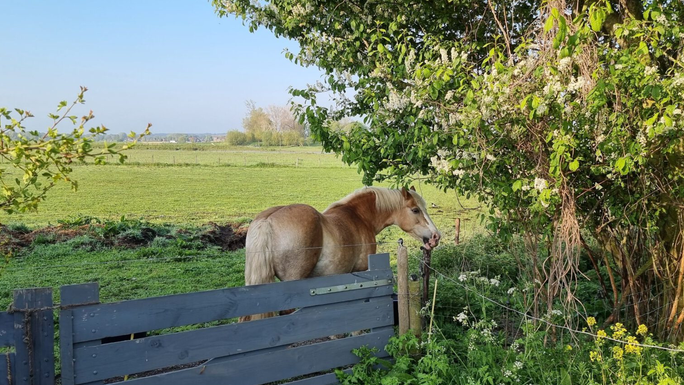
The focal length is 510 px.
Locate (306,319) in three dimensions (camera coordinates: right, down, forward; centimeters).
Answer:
(-27, 96, 383)

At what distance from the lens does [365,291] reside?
4.15m

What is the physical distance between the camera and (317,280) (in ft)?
12.8

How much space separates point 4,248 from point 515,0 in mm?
8395

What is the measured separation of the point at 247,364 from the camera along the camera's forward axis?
11.7 feet

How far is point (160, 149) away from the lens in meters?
18.8

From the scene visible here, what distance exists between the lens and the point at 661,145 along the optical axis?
4.01 metres

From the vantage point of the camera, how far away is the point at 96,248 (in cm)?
904

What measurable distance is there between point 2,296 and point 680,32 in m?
7.84

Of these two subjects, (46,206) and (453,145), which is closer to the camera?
(453,145)

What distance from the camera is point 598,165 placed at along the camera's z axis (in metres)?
4.11

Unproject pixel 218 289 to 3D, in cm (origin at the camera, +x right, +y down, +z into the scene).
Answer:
(-83, 65, 340)

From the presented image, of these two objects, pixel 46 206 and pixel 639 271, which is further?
pixel 46 206

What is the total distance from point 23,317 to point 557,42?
3646mm

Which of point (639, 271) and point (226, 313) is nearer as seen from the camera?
point (226, 313)

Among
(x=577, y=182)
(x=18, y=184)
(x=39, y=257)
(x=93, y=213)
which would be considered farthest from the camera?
(x=93, y=213)

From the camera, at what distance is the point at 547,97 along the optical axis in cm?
365

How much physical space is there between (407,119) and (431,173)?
67 cm

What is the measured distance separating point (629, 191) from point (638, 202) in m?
0.22

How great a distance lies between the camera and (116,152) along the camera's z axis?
2129mm

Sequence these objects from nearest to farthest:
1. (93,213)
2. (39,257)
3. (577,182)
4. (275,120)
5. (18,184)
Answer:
1. (18,184)
2. (577,182)
3. (39,257)
4. (93,213)
5. (275,120)

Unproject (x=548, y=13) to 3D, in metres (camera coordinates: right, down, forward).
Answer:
(1.68, -1.45, 4.26)

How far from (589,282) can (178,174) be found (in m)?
13.1
